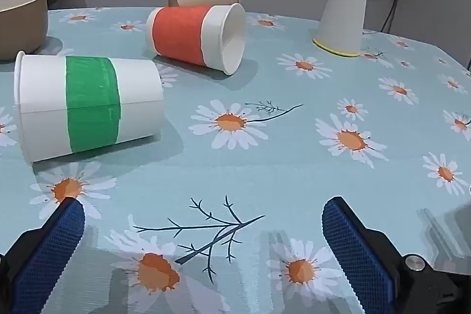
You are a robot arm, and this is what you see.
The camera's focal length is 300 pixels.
If you widened the canvas to add room next to the beige mug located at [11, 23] on the side away from the orange-banded cup, which edge would you extend, left or right? left
Claim one: the orange-banded cup sits left of the beige mug. Claim two: the orange-banded cup sits right of the beige mug. Which claim is true, the first claim or the second claim? the second claim
